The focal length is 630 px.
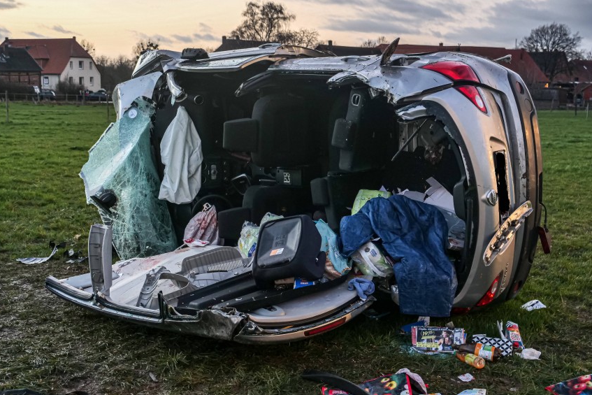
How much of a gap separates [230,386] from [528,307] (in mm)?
2276

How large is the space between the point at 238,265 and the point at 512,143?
2.06m

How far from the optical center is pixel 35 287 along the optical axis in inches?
191

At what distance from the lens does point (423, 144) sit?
15.1 ft

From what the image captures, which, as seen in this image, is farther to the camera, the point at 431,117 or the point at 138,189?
the point at 138,189

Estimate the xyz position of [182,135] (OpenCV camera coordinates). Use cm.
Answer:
(-98, -54, 545)

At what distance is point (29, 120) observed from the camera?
2175 cm

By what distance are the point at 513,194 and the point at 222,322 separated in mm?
1838

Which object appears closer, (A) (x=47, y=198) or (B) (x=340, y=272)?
(B) (x=340, y=272)

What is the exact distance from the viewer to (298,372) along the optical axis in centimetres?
341

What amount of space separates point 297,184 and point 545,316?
2.14 metres

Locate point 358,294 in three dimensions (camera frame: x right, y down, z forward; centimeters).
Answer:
(37, 58, 376)

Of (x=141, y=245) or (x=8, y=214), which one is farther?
(x=8, y=214)

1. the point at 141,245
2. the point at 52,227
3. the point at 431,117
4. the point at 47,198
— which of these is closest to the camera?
the point at 431,117

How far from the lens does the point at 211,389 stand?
321 centimetres

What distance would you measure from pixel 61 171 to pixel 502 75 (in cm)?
879

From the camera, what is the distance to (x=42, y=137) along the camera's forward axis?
16.6 metres

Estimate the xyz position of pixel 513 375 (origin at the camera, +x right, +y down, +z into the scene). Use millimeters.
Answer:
(1169, 955, 3391)

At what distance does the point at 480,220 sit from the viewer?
356cm

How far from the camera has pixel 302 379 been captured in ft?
10.9

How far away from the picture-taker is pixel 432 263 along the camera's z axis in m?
3.78

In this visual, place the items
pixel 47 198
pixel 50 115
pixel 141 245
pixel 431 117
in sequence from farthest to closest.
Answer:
pixel 50 115 → pixel 47 198 → pixel 141 245 → pixel 431 117

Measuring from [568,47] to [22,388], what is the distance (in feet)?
255
